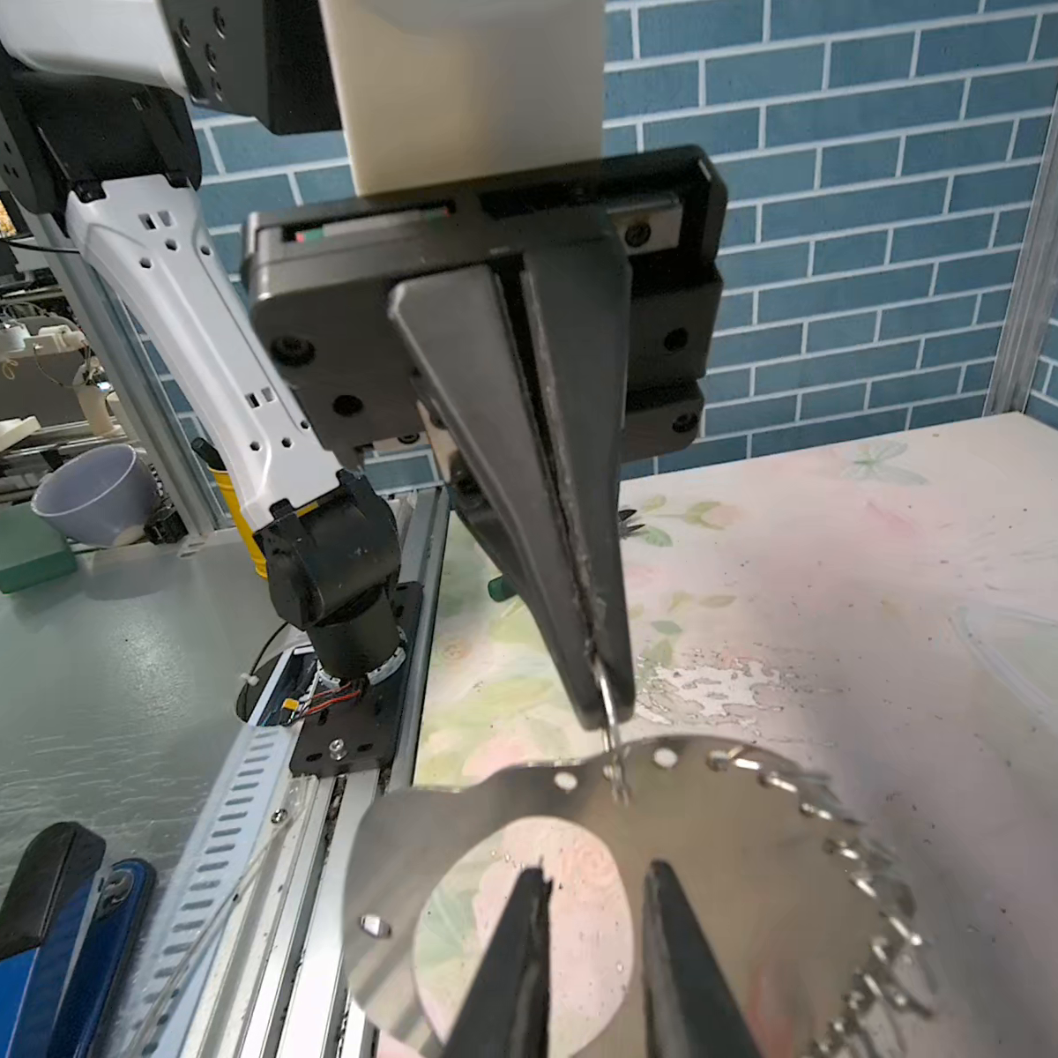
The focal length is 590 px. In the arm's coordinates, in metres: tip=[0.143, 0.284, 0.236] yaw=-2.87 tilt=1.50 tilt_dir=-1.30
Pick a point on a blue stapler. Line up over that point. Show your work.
Blue stapler: at (64, 935)
Where the gripper would land: below the picture
Gap right in the picture: about -0.279 m
Gap up in the picture: about 0.107 m
Picture right, in the arm's axes = (cos(yaw), sin(yaw)) = (cos(-2.87), sin(-2.87)) = (-0.963, -0.268)
Picture up, in the arm's axes = (-sin(yaw), cos(yaw)) = (0.268, -0.963)
Move = gap right * picture right + gap up * picture up = -0.279 * (-0.963, -0.268) + 0.107 * (0.268, -0.963) = (0.297, -0.028) m
New position = tip + move = (0.143, 0.284) + (0.297, -0.028) = (0.440, 0.256) m
Distance to move = sqrt(0.297^2 + (-0.028)^2) = 0.298 m
Lined up before the move (within 0.02 m)? 0.298 >= 0.02, so no
